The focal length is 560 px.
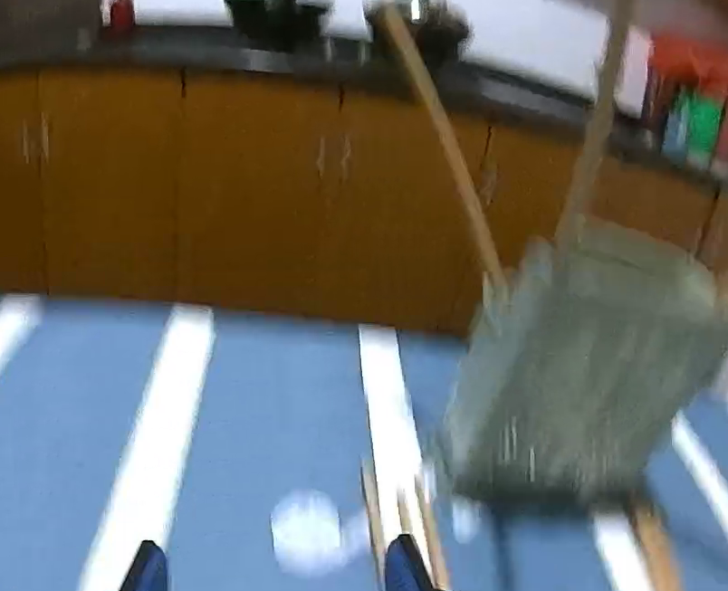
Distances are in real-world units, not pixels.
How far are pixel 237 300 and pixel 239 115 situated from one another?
20.51 inches

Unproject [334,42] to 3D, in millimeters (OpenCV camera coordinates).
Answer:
(-59, -733, 1498)

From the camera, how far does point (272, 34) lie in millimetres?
1414

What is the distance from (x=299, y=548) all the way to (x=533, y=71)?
2.00 metres

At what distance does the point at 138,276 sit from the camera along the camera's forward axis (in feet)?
4.79

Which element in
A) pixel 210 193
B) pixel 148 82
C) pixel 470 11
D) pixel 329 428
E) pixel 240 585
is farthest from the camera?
pixel 470 11

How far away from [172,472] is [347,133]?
120.7 cm

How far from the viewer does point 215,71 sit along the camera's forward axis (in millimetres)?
1246

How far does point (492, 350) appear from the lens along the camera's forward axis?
0.27 m

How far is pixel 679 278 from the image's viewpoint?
289 millimetres

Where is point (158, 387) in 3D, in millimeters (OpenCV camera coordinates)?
(-124, 54, 319)

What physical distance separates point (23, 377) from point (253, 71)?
1134 mm

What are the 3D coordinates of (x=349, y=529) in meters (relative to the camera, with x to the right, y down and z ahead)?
(-0.005, 0.114, 0.256)

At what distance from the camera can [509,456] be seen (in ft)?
0.89

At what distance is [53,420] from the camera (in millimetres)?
273

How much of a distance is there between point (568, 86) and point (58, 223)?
1.77 m

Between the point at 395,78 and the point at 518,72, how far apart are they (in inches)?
31.08

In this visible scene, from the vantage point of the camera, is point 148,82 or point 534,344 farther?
point 148,82

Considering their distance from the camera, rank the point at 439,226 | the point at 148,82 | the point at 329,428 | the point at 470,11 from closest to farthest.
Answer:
1. the point at 329,428
2. the point at 148,82
3. the point at 439,226
4. the point at 470,11

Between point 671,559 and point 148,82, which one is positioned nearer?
point 671,559

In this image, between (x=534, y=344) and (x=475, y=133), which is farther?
(x=475, y=133)

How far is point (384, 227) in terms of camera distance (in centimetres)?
148.6

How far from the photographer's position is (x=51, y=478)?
237mm
